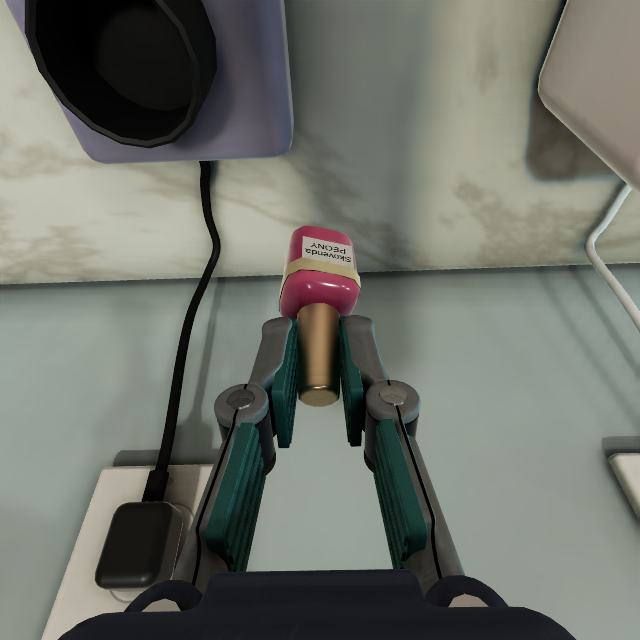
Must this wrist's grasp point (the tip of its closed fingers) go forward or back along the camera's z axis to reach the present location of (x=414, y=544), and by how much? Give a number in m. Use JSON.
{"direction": "back", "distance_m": 0.065}

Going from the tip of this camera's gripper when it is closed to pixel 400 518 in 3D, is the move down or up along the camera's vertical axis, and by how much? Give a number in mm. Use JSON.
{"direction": "down", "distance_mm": 24}

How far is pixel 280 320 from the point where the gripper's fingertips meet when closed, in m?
0.022

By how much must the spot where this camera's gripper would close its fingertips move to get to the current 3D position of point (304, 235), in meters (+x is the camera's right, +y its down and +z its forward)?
(-0.006, -0.053, 0.023)

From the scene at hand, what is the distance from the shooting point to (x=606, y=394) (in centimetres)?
23.6

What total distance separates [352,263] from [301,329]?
0.120 ft

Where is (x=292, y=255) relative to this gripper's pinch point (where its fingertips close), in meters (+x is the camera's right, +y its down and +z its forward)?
(-0.011, -0.044, 0.018)

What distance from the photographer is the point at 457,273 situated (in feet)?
1.028

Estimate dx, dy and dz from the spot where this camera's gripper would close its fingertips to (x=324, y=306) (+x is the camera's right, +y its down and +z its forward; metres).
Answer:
(0.002, -0.022, 0.007)

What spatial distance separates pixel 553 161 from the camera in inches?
9.37

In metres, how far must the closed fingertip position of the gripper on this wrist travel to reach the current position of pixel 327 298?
0.027

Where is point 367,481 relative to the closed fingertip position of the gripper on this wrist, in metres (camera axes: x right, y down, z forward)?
(0.027, 0.075, 0.071)

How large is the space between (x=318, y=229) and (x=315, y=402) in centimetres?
7.8

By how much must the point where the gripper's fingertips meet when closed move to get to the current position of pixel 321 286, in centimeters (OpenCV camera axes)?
(0.1, -3.0, 0.7)

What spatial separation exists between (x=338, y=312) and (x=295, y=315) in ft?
0.060

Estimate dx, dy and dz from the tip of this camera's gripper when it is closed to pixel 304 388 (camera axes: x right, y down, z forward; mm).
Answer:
(-5, 7, -13)

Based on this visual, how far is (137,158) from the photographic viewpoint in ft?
0.617

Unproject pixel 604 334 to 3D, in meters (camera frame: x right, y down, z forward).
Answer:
(0.209, 0.011, 0.267)

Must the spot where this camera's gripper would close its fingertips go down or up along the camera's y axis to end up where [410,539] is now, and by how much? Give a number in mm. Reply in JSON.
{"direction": "down", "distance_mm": 26}

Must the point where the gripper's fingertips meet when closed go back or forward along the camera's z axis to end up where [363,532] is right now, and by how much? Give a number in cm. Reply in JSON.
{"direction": "forward", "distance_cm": 5.5}
